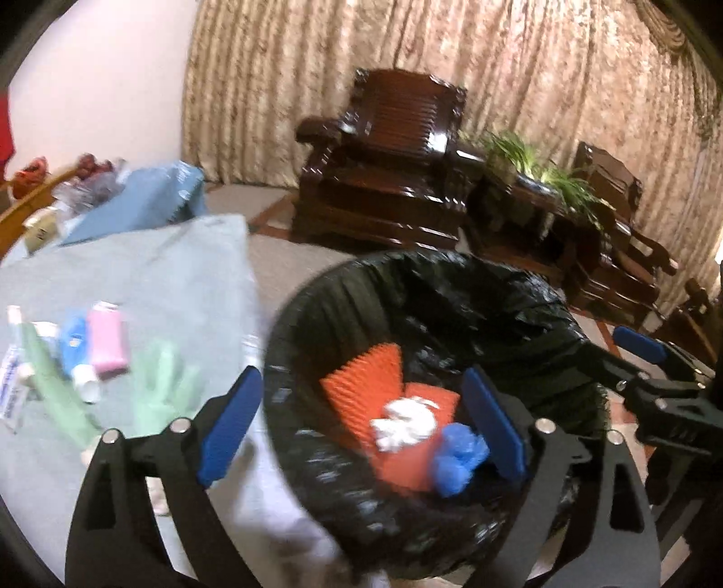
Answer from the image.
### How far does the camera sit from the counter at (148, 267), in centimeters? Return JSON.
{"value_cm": 29.1}

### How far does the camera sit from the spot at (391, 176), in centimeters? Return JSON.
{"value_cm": 136.1}

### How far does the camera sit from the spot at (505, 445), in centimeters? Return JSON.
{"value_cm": 6.9}

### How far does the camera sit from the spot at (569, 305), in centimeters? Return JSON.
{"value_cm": 133.5}

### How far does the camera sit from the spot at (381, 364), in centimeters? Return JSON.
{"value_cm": 31.1}

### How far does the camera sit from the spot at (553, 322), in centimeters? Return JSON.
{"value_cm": 27.2}

